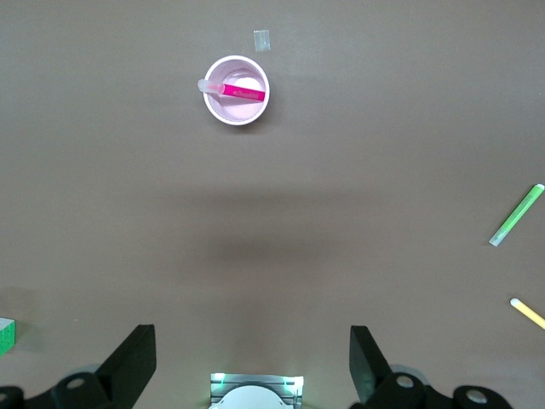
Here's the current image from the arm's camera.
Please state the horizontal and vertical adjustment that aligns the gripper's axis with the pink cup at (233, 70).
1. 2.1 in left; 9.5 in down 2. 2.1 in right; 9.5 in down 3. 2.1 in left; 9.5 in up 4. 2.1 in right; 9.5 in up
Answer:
3.
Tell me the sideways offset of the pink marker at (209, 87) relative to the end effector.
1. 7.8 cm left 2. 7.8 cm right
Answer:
1.
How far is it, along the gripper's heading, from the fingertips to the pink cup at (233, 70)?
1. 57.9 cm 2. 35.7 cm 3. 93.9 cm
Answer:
2.
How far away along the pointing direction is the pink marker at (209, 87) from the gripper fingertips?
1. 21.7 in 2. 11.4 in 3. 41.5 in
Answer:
2.
